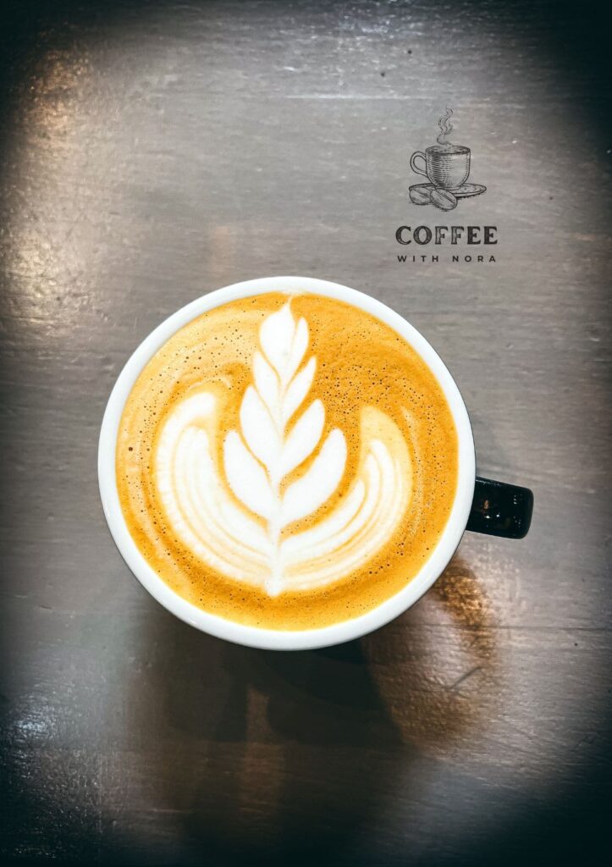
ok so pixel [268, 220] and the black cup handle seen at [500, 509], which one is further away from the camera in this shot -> pixel [268, 220]
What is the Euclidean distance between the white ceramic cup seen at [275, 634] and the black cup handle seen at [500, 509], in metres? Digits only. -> 0.072
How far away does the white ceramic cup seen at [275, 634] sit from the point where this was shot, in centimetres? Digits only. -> 26.2
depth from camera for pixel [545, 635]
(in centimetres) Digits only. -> 32.2
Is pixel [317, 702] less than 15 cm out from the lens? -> No.
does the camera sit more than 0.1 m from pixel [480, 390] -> Yes.
